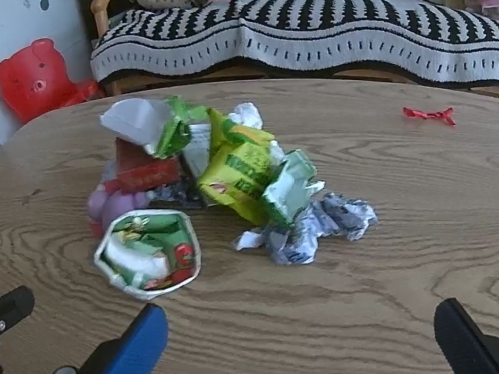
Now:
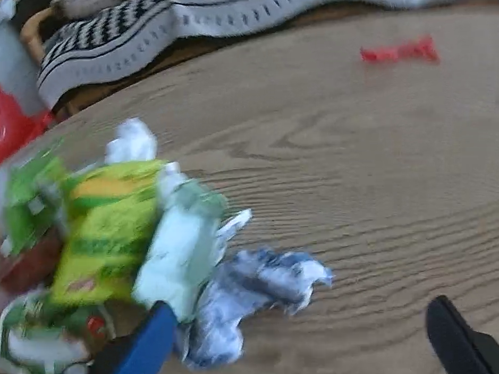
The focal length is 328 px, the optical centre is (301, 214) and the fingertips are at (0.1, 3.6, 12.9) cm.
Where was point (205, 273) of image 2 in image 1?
[302, 204]
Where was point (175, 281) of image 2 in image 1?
[281, 204]
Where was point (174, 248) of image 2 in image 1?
[279, 187]
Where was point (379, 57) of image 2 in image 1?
[414, 115]
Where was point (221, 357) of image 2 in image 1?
[304, 255]
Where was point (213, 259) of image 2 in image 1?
[305, 200]
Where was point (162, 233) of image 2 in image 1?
[282, 173]
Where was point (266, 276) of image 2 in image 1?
[347, 207]
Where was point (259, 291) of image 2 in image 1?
[336, 220]
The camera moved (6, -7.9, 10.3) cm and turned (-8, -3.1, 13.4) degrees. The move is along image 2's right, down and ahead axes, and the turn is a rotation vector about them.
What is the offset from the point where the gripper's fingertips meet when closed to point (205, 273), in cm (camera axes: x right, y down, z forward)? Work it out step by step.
In image 1: (302, 204)
Lens distortion: small
Corrected for the turn = (302, 204) rotated by (8, 3.1, -13.4) degrees = (312, 156)
Parallax in y = 156 − 273 = -117 px
Pixels from centre = 156 − 214 = -58 px
Depth = (focal length × move down − pixels from centre × move ahead) / parallax = (328 × (-7.9) − (-58) × 10.3) / (-117) = (-2591.2 − (-597.4)) / (-117) = -1993.8 / (-117) = 17.0 cm
Right of the camera ≈ -5.2 cm
Down from the camera ≈ 3.2 cm
From the fingertips = (right, down, depth) − fingertips = (-5.2, 3.2, 17.0) − (0.1, 3.6, 12.9) = (-5.3, -0.4, 4.1) cm
Is that point where the fingertips would close? no
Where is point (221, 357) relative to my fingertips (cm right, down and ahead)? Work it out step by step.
In image 1: (304, 255)
Lens distortion: too large to triangulate
Depth by eye ≈ 15.3 cm
Right of the camera ≈ -4.1 cm
Down from the camera ≈ 7.3 cm
From the fingertips = (right, down, depth) − fingertips = (-4.1, 7.3, 15.3) − (0.1, 3.6, 12.9) = (-4.2, 3.7, 2.4) cm
Is that point where the fingertips would close? no
